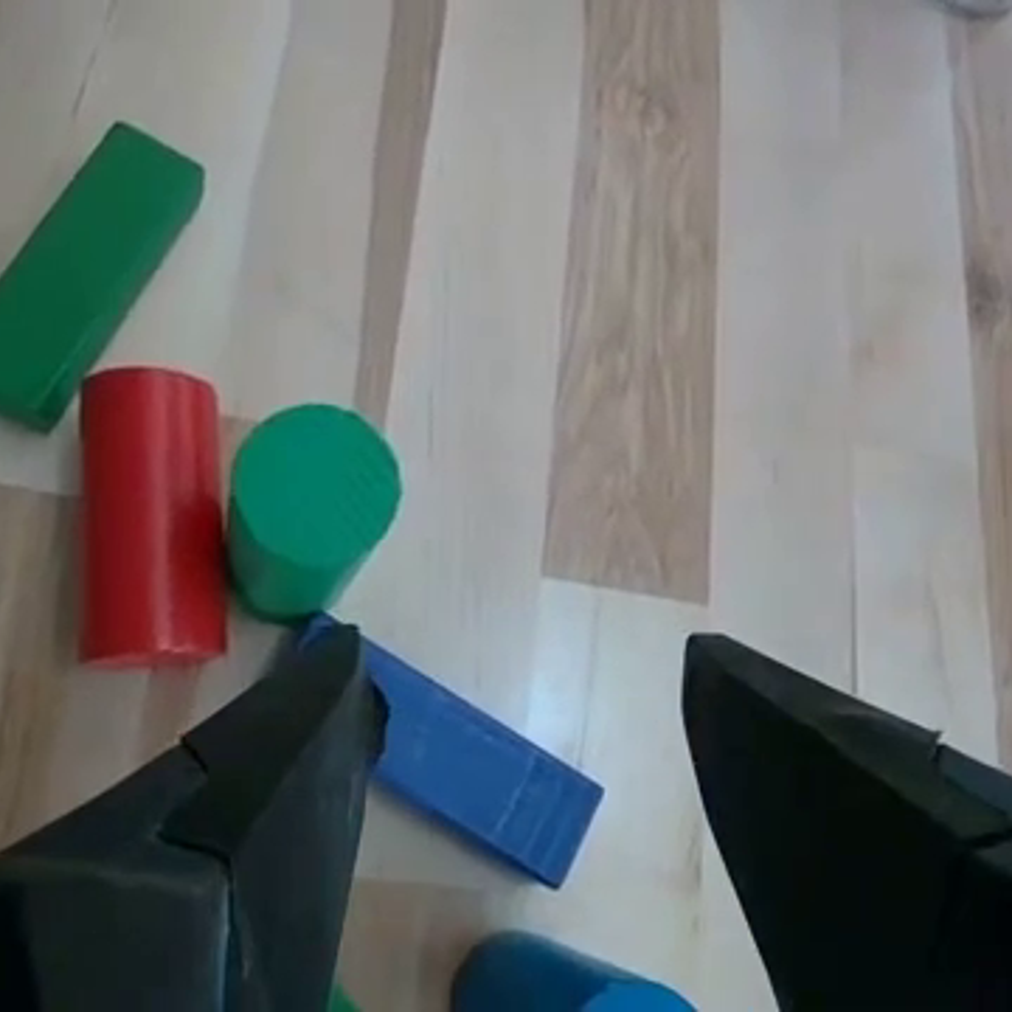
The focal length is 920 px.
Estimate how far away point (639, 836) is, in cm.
21.5
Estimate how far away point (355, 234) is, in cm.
24.2
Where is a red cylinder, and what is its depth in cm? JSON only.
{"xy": [150, 513], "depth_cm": 18.3}
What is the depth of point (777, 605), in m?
0.241
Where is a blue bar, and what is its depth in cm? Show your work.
Pixel: (448, 757)
Endpoints: (430, 816), (494, 717)
Span in the image = sqrt((494 - 430)**2 + (816 - 717)**2) = 118 px
Real span ~ 2.5 cm
Depth = focal length * real span / span in the image = 920 * 2.5 / 118 = 19.5 cm
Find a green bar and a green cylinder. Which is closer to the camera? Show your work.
Green bar: at (74, 274), depth ~ 20.6 cm
Green cylinder: at (313, 507), depth ~ 15.8 cm
Compare the depths: 15.8 < 20.6
Closer: green cylinder
